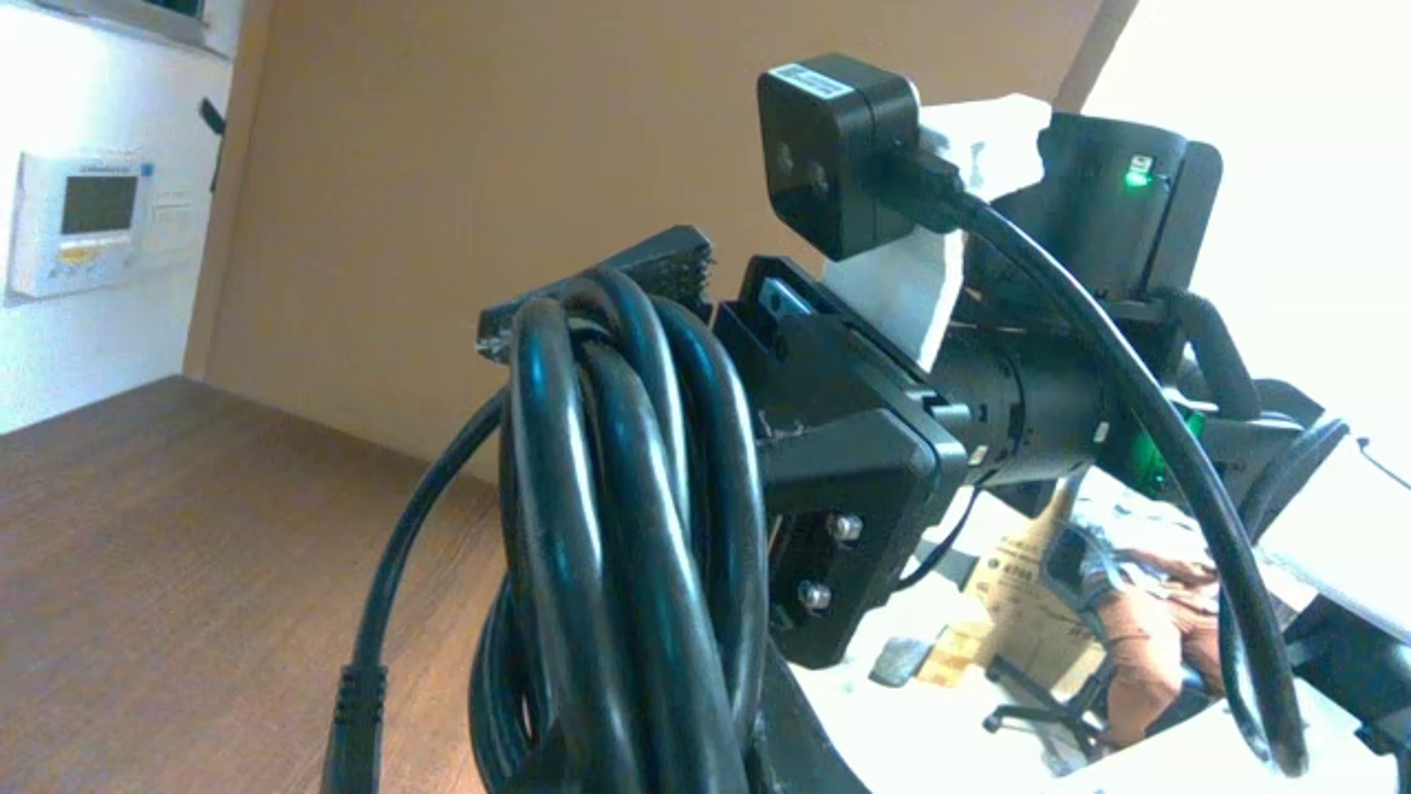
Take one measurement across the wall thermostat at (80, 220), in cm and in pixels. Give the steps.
Physical size ≈ 12.0 cm
Opposite edges: (76, 290), (84, 158)
Size in the image = √((84 − 76)² + (290 − 158)²) = 132 px
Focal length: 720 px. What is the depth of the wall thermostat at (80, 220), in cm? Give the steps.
Depth = focal length × physical size / size in the image = 720 × 12.0 / 132 = 65.5 cm
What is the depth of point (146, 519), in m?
0.615
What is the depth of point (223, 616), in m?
0.547
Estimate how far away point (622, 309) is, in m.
0.088
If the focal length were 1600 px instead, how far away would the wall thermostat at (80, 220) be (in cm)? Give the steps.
Depth = focal length × physical size / size in the image = 1600 × 12.0 / 132 = 145.5 cm
